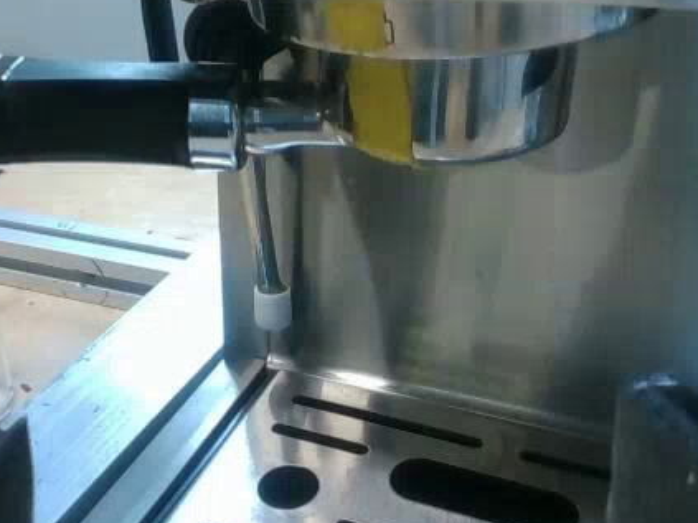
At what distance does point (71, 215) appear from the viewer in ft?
2.003

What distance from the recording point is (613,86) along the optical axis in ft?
0.898

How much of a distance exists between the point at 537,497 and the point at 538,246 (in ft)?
0.242

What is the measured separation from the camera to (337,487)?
30.7 centimetres

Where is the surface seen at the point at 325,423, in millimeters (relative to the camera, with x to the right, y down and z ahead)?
(-8, 53, 333)

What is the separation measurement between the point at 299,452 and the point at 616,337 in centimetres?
10.4

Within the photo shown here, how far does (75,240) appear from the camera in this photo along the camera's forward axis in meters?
0.526

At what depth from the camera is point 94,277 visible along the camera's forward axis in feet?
1.690

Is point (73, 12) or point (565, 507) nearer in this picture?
point (565, 507)

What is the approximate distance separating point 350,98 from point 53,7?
1.174m

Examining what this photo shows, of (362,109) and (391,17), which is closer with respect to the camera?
(391,17)

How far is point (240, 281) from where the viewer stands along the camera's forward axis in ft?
1.188

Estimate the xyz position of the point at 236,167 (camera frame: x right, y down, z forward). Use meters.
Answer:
(-0.028, -0.023, 0.246)

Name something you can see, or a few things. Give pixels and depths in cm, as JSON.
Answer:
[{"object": "yellow sticker", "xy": [365, 96], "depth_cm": 22.1}, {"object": "thin steam pipe", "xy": [263, 228], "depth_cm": 33.1}, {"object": "handle", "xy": [60, 106], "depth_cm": 23.6}, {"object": "slotted drip tray", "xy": [423, 492], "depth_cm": 30.4}, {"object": "metal holder", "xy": [472, 96], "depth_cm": 21.2}]

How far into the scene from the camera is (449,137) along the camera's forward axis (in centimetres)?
21.9

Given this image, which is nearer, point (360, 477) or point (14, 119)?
point (14, 119)

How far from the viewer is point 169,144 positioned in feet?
0.790

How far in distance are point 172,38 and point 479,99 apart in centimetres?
79.4
